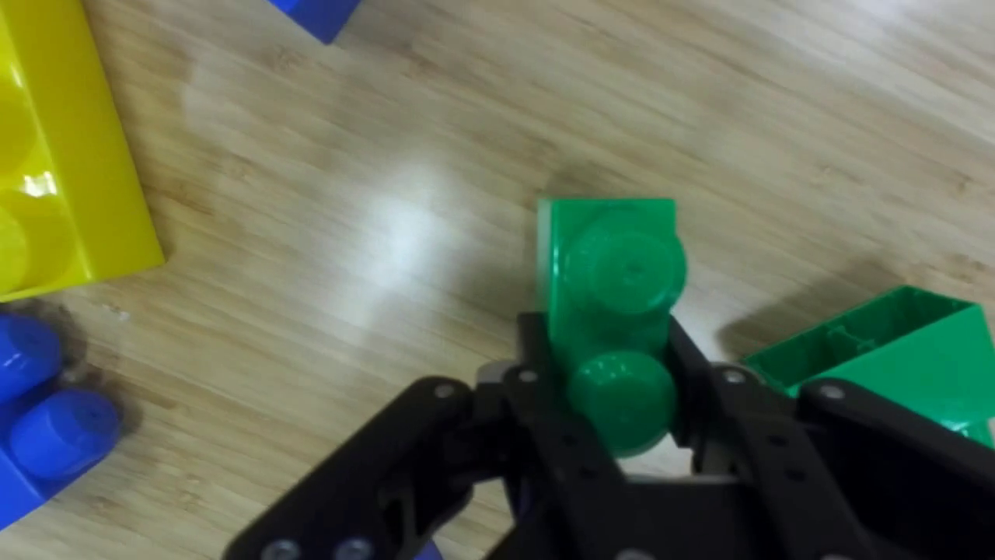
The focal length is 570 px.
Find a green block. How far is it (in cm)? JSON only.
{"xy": [622, 232], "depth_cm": 13.0}
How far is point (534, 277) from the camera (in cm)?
20.2
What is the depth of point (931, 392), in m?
0.175
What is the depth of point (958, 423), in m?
0.177
